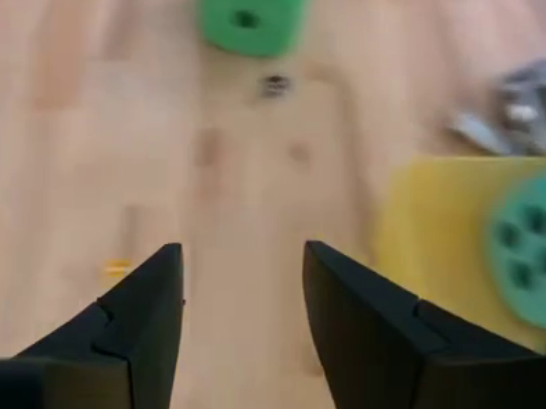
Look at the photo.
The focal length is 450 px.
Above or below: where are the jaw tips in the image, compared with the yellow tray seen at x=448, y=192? below
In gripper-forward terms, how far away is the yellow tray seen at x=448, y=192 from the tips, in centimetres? roughly 17.3 centimetres
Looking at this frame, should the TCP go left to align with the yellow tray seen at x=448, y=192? no
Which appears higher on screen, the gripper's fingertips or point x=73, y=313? the gripper's fingertips
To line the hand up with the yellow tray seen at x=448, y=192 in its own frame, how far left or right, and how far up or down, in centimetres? right by 14.0 centimetres and down by 4.4 centimetres
